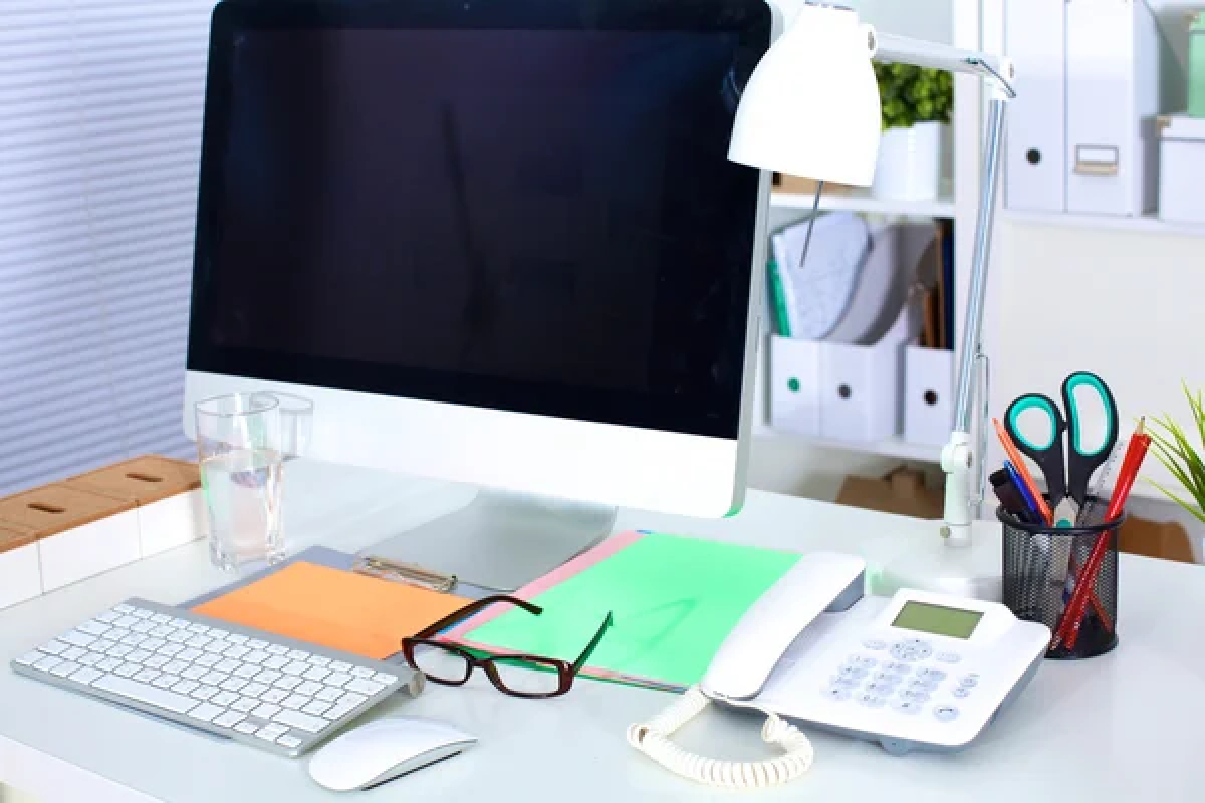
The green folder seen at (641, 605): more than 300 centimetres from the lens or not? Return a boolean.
false
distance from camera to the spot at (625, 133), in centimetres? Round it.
about 175 centimetres
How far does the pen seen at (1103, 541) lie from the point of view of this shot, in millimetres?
about 1642 millimetres
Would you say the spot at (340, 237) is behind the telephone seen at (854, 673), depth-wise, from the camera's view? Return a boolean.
true
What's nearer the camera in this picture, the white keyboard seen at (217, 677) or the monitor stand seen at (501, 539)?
the white keyboard
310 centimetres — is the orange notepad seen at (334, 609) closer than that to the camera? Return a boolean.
true
